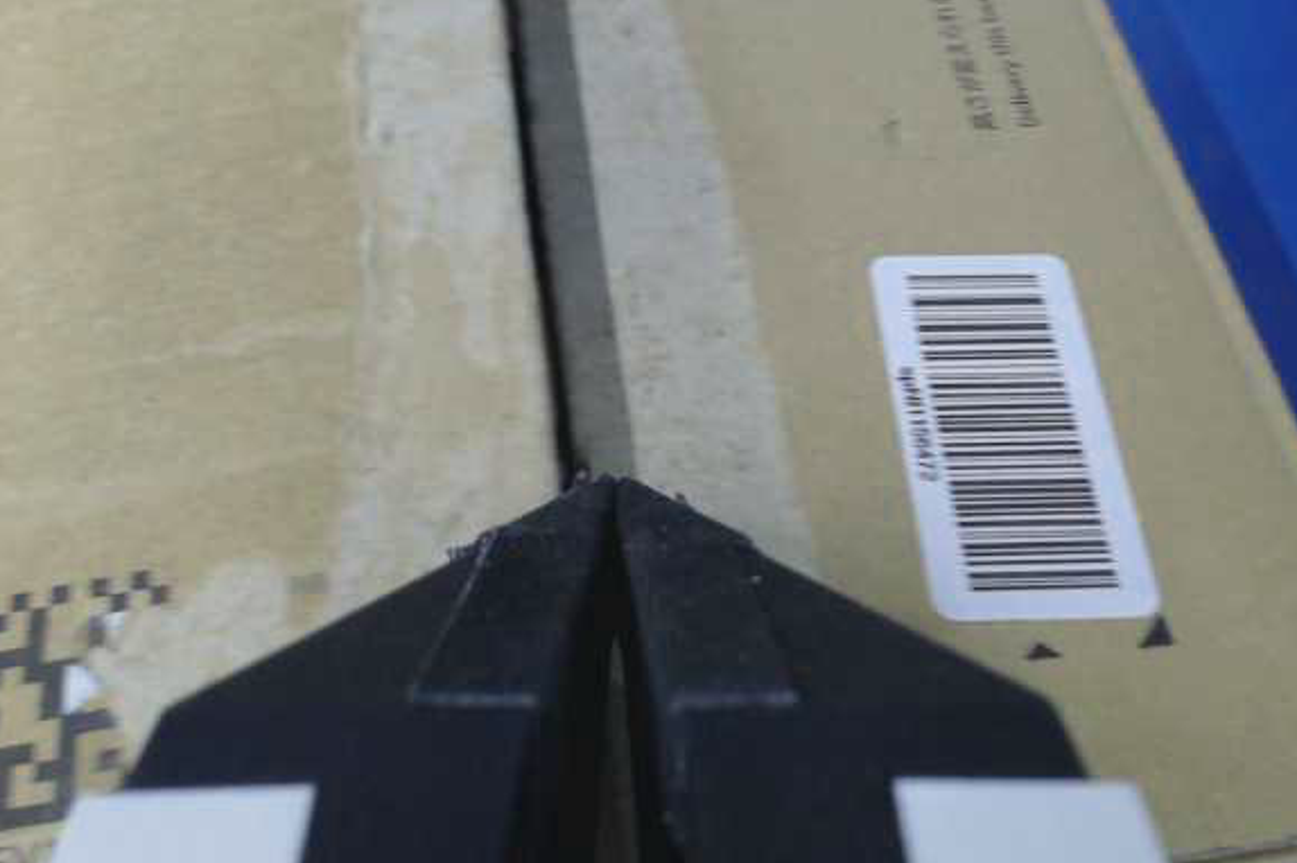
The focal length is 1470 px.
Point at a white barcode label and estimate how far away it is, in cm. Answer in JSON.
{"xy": [1008, 434], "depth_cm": 16.5}
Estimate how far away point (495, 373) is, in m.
0.172
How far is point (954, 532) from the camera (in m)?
0.159
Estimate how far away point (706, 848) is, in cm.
7.2
